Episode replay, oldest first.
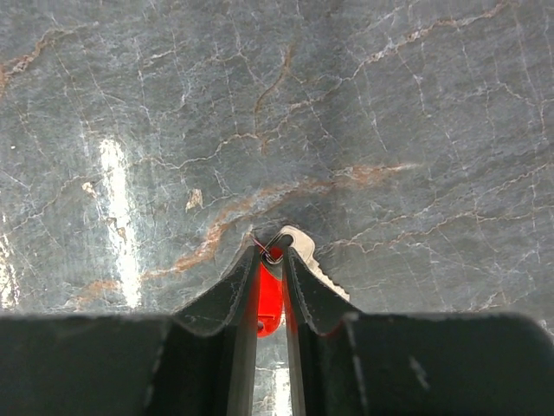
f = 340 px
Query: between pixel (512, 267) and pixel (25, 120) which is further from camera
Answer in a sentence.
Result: Of pixel (512, 267) and pixel (25, 120), the more remote from the camera is pixel (512, 267).
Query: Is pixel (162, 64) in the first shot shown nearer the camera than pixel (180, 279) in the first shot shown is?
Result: Yes
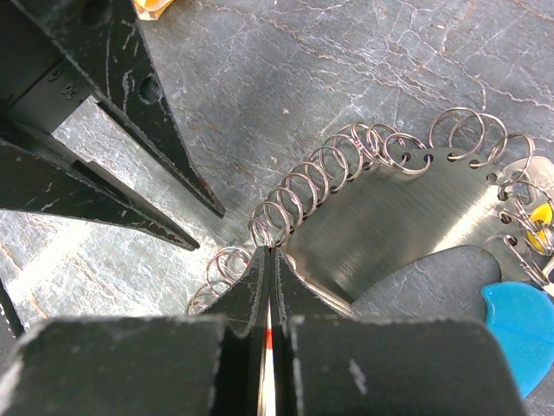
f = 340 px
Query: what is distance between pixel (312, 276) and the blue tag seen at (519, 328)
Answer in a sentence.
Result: Going straight from pixel (312, 276) to the blue tag seen at (519, 328) covers 8.8cm.
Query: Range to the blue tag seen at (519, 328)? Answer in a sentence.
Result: The camera is separated from the blue tag seen at (519, 328) by 13.7cm.
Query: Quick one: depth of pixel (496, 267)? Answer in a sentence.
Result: Pixel (496, 267) appears at a camera distance of 14.5cm.
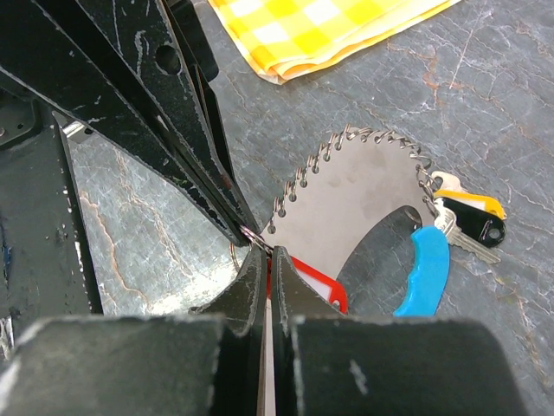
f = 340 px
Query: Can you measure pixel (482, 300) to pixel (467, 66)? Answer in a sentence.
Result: The direct distance between pixel (482, 300) and pixel (467, 66) works out to 17.5cm.
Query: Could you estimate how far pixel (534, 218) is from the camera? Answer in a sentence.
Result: From where the picture was taken, pixel (534, 218) is about 21.2cm away.
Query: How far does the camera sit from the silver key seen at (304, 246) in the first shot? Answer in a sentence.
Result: The camera is separated from the silver key seen at (304, 246) in the first shot by 16.1cm.
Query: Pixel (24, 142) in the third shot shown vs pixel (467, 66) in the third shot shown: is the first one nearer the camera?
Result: No
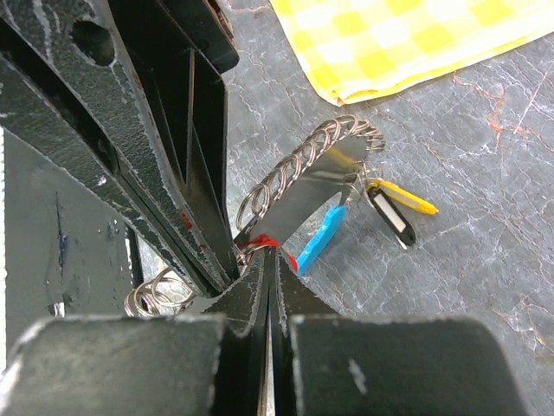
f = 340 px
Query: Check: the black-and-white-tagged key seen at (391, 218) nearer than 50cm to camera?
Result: Yes
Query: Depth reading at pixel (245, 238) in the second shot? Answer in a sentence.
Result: Along the camera's viewing axis, pixel (245, 238) in the second shot is 17.9cm out.
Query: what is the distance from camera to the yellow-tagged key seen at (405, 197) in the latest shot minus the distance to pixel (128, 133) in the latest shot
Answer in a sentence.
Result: With pixel (128, 133) in the latest shot set to zero depth, the yellow-tagged key seen at (405, 197) in the latest shot sits at 15.9cm.
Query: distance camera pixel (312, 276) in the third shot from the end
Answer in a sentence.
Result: Pixel (312, 276) in the third shot from the end lies at roughly 16.7cm from the camera.
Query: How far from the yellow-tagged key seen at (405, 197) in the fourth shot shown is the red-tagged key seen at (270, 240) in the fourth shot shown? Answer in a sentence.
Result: The estimated distance from the yellow-tagged key seen at (405, 197) in the fourth shot shown to the red-tagged key seen at (270, 240) in the fourth shot shown is 12.9cm.
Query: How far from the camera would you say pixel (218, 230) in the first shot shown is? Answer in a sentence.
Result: Pixel (218, 230) in the first shot shown lies at roughly 15.8cm from the camera.
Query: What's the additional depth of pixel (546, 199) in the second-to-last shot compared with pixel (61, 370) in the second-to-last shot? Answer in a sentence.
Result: The offset in depth of pixel (546, 199) in the second-to-last shot relative to pixel (61, 370) in the second-to-last shot is 18.4cm.
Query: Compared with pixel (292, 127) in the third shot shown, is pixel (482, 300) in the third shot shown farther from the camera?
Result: No
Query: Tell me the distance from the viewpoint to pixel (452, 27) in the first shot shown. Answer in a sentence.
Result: The camera sees pixel (452, 27) in the first shot shown at a depth of 13.7cm.
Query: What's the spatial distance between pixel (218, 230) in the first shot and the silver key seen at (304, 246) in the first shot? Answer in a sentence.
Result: A string stretched from pixel (218, 230) in the first shot to the silver key seen at (304, 246) in the first shot would measure 4.1cm.
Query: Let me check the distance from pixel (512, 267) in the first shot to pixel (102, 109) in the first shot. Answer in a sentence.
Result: A string stretched from pixel (512, 267) in the first shot to pixel (102, 109) in the first shot would measure 20.5cm.
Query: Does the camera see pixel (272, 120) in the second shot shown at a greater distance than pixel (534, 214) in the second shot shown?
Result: Yes
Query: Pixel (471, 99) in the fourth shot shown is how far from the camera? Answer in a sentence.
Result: The image puts pixel (471, 99) in the fourth shot shown at a depth of 26.3cm.
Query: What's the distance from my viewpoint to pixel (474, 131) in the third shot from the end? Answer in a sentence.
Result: The depth at pixel (474, 131) in the third shot from the end is 15.1cm.
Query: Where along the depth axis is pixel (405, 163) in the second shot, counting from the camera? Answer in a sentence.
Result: Pixel (405, 163) in the second shot is at a depth of 15.7cm.
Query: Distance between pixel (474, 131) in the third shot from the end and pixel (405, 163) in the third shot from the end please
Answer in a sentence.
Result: The vector from pixel (474, 131) in the third shot from the end to pixel (405, 163) in the third shot from the end has a length of 3.3cm.
